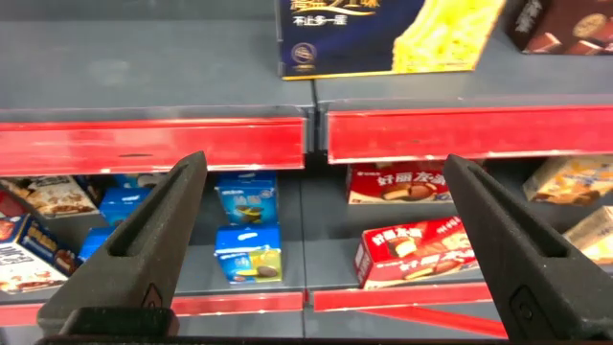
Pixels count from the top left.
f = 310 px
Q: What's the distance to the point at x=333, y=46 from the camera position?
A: approx. 223 millimeters
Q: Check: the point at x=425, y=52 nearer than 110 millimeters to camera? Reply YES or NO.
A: NO
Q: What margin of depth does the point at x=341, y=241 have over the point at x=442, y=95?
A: approx. 366 millimeters
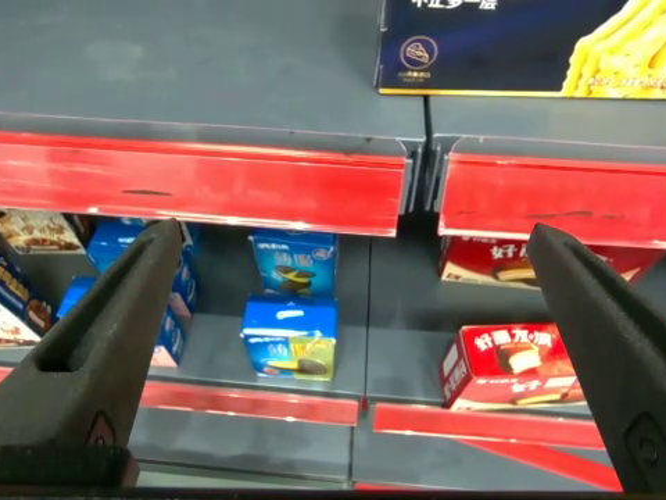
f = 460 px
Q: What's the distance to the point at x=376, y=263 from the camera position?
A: approx. 636 millimeters
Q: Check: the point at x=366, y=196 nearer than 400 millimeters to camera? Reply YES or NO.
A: YES
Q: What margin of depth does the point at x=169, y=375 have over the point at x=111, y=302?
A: approx. 456 millimeters
